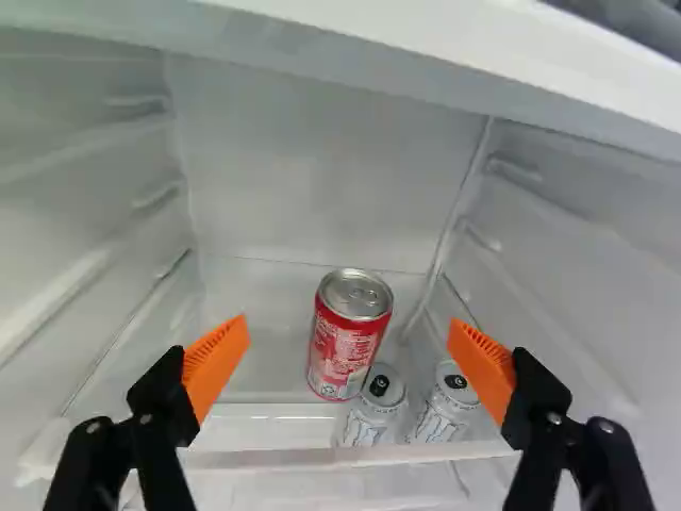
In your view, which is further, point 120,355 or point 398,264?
point 398,264

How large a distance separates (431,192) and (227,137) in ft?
0.899

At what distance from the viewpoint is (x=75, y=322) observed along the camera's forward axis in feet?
0.590

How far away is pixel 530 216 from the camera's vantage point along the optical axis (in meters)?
0.259

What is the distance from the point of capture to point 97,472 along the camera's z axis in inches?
3.41

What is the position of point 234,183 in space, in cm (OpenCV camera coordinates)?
(-15.0, -10.8, 32.8)

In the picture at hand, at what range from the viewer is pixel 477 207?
0.346m

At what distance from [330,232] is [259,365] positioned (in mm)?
241

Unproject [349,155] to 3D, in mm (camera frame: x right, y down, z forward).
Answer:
(-1, -143, 328)

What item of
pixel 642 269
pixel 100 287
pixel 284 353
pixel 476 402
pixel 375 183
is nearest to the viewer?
pixel 642 269

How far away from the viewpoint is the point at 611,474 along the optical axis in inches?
3.21

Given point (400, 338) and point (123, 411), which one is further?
point (400, 338)

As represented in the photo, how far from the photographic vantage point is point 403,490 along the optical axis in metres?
0.298

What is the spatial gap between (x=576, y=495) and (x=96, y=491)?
0.304m

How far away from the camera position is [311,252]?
384 millimetres

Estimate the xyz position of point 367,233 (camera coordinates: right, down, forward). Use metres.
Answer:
(0.025, -0.049, 0.379)

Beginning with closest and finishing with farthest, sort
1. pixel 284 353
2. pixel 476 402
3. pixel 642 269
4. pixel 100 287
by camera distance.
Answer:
1. pixel 642 269
2. pixel 100 287
3. pixel 476 402
4. pixel 284 353

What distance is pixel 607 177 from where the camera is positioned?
0.193 metres

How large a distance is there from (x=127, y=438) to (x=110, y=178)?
20.2 cm

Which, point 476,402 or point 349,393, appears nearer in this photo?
point 349,393

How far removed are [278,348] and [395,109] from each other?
39.5cm

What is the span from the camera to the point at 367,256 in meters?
0.395

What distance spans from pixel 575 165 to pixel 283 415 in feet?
1.486
